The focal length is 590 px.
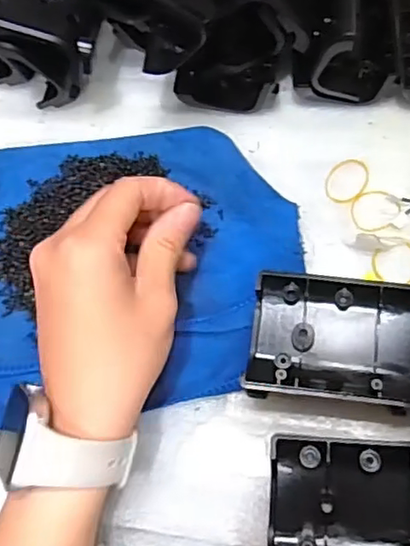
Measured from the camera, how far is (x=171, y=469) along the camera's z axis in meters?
0.329

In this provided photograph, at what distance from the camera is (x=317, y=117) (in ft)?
1.293

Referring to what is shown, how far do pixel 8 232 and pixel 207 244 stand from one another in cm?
12.7

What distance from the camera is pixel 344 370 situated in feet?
1.080

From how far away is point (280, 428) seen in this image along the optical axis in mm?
326

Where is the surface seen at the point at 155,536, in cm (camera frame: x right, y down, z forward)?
(-2.4, 13.3, 32.2)

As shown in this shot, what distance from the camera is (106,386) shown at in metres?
0.269

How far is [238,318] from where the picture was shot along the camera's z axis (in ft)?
1.138

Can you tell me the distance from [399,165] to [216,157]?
0.389ft

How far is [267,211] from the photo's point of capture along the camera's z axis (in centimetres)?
35.3

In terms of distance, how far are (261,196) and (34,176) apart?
0.155 m

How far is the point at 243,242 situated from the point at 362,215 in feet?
0.254

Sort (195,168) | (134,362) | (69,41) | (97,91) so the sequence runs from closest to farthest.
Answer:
(134,362) → (69,41) → (195,168) → (97,91)

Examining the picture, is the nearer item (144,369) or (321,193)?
(144,369)

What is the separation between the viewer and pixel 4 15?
1.107 feet

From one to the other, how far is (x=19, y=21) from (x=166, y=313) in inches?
7.67

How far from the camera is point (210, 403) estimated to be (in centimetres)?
33.8

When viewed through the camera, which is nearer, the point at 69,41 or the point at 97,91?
the point at 69,41

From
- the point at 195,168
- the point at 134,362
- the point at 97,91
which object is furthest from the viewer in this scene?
the point at 97,91

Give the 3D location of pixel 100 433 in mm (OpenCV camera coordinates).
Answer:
(-44, 68, 270)

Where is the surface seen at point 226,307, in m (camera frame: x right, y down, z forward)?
(0.013, 0.019, 0.349)

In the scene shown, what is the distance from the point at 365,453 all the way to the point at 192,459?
0.091 meters

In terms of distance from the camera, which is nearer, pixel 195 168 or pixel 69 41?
pixel 69 41
